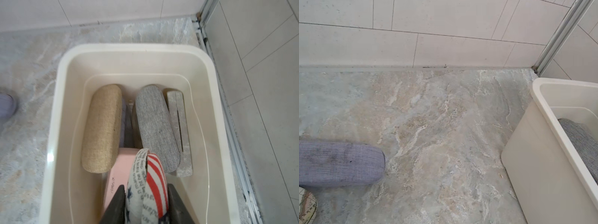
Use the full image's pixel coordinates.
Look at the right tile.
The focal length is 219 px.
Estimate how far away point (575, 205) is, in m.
0.29
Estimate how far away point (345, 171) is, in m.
0.30
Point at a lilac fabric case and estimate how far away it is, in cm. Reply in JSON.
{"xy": [317, 167], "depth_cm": 29.0}
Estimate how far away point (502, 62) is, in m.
0.69
